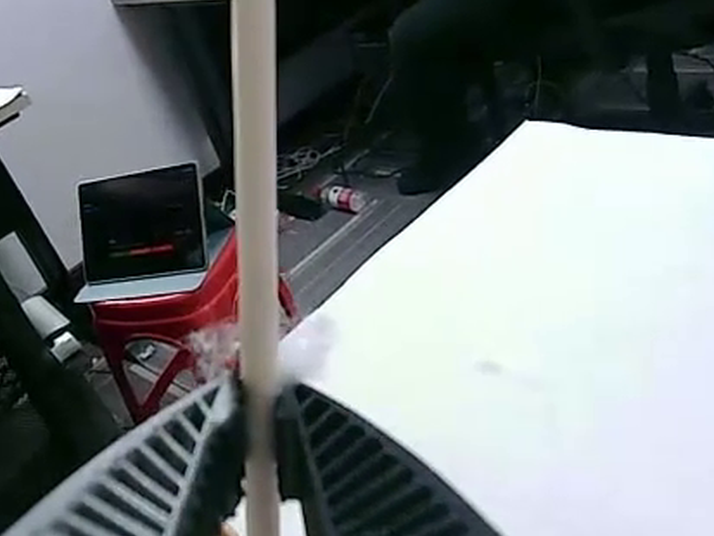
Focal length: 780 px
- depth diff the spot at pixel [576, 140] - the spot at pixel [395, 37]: -1220 mm
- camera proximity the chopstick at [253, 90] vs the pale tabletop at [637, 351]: The chopstick
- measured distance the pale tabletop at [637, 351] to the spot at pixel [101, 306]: 1017 mm
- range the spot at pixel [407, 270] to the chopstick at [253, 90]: 511 mm
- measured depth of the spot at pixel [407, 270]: 628 mm
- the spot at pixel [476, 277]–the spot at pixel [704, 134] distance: 1563 mm
